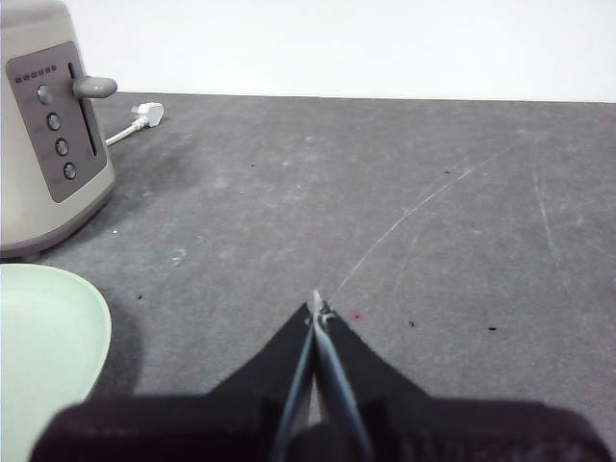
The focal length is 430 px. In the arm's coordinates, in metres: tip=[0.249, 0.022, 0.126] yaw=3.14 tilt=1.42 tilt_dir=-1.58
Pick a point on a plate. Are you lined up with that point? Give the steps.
Plate: pixel (43, 356)
Where the gripper would land if it went straight down: below the image
Offset right in the image: about -0.161 m
Offset up in the image: about 0.088 m
Image right, in the arm's axes = (cos(yaw), sin(yaw)) = (cos(3.14), sin(3.14)) = (-1.000, 0.002)
Image up, in the arm's axes = (-sin(yaw), cos(yaw)) = (-0.002, -1.000)
Move = offset right * image right + offset up * image up = -0.161 * (-1.000, 0.002) + 0.088 * (-0.002, -1.000) = (0.161, -0.088) m
New position = tip + move = (0.249, 0.022) + (0.161, -0.088) = (0.410, -0.066) m
Length of the move = sqrt(0.161^2 + (-0.088)^2) = 0.183 m
Lined up (within 0.02 m)? 0.183 >= 0.02, so no
